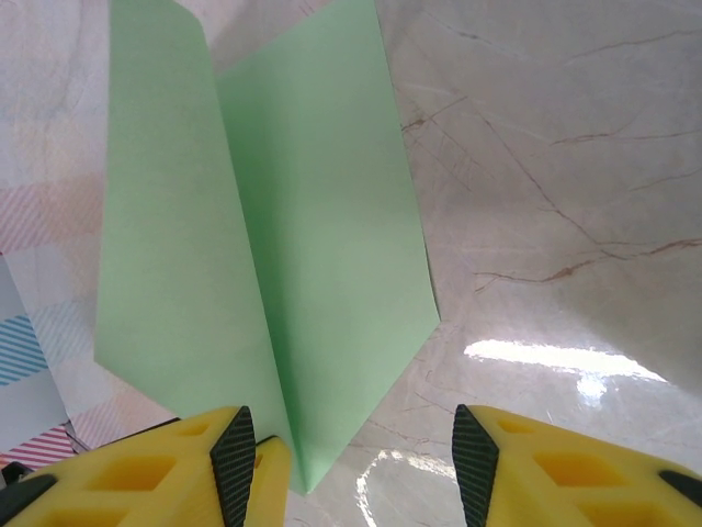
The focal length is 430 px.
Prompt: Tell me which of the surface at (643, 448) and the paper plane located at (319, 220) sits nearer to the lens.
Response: the surface at (643, 448)

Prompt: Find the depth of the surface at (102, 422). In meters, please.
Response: approx. 0.472 metres

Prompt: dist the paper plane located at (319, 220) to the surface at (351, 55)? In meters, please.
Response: approx. 0.055 metres

